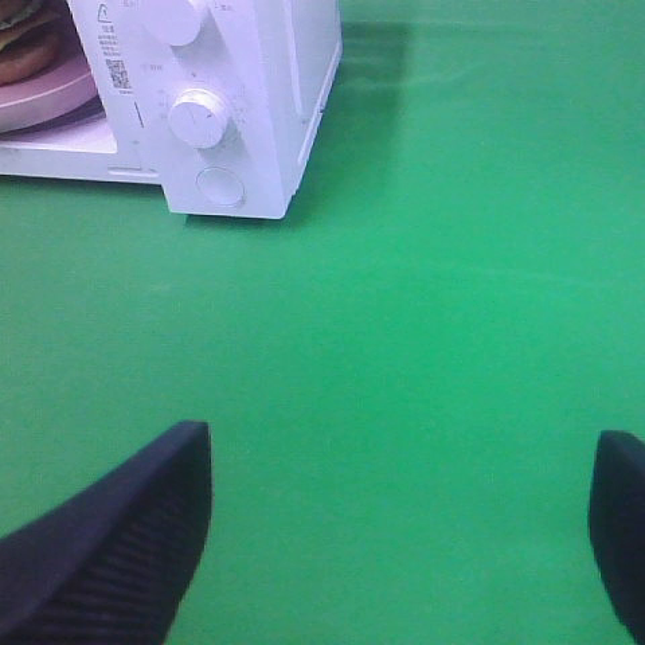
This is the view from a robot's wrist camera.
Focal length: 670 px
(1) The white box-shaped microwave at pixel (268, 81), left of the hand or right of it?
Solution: Left, that's it.
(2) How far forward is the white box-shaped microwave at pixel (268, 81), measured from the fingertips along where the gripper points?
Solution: 0.381 m forward.
